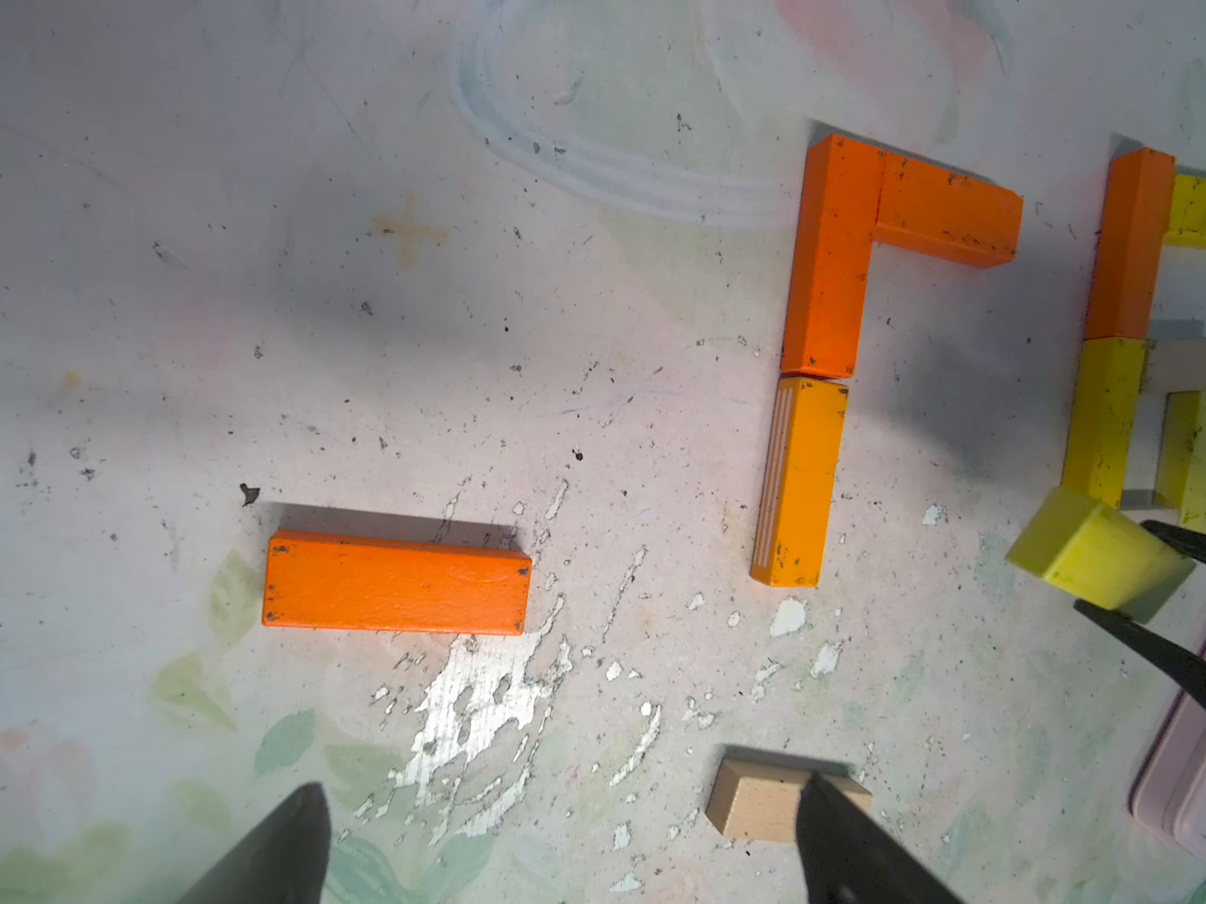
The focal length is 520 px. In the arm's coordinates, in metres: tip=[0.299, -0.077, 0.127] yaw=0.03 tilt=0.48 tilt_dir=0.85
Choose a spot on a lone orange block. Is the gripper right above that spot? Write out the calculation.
Lone orange block: pixel (395, 581)
Spot straight below the gripper: (469, 608)
Offset right in the image ≈ -0.025 m
Offset up in the image ≈ 0.012 m
Image right, in the arm's axes = (cos(yaw), sin(yaw)) = (cos(0.03), sin(0.03)) = (1.000, 0.030)
Image up, in the arm's axes = (-sin(yaw), cos(yaw)) = (-0.030, 1.000)
Move = offset right * image right + offset up * image up = -0.025 * (1.000, 0.030) + 0.012 * (-0.030, 1.000) = (-0.025, 0.011) m
New position = tip + move = (0.299, -0.077) + (-0.025, 0.011) = (0.274, -0.066) m
Length of the move = sqrt((-0.025)^2 + 0.011^2) = 0.027 m
Lined up (within 0.02 m)? 0.027 >= 0.02, so no
